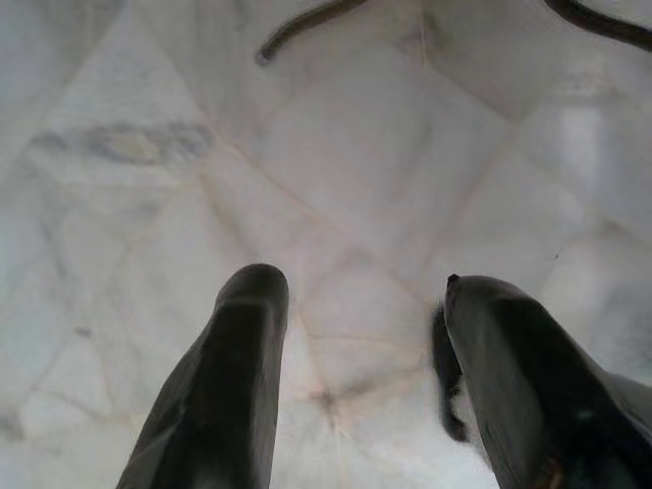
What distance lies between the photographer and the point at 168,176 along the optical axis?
0.743m

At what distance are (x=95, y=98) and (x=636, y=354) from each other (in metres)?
1.022

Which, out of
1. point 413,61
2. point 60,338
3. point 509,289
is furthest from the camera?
point 60,338

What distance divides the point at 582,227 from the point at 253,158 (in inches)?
20.37

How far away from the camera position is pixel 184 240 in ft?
2.363

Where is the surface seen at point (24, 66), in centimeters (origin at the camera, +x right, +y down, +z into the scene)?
(-63.3, -36.8, 85.7)

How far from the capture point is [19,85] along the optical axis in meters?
0.856

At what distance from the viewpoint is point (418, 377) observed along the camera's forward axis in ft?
2.027

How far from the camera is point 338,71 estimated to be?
0.702 m

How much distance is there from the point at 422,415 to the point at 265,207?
0.405 meters

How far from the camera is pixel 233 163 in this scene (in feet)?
2.328

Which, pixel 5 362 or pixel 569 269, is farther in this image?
pixel 5 362

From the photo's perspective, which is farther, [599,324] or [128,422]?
[128,422]

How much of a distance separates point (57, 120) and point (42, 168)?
0.102 meters

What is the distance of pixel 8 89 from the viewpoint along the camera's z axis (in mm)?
861

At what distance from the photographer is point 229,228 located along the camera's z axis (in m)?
0.701

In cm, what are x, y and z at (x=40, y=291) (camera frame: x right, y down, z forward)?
(-56.2, 9.3, 80.0)

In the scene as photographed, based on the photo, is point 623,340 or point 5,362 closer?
point 623,340

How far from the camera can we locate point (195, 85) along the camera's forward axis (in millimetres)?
755

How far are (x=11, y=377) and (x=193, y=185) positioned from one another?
52.7cm

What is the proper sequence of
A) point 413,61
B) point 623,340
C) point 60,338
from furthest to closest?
point 60,338 > point 413,61 > point 623,340

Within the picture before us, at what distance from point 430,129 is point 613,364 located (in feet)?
1.400

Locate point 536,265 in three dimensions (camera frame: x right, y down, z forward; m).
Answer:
(0.299, 0.031, 0.599)
